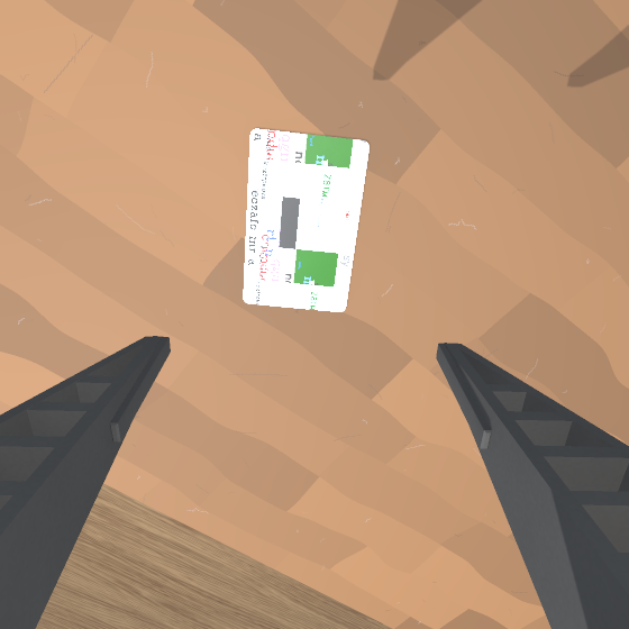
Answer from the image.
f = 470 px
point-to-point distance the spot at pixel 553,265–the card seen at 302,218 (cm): 12.9
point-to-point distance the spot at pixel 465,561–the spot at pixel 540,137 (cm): 28.2
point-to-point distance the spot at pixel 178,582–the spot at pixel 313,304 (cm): 143.4
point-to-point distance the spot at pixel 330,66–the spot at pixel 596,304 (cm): 18.0
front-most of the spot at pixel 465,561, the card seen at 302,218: card seen at 302,218
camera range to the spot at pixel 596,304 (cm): 25.0
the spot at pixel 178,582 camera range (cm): 138.2
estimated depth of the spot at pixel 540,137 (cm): 21.4
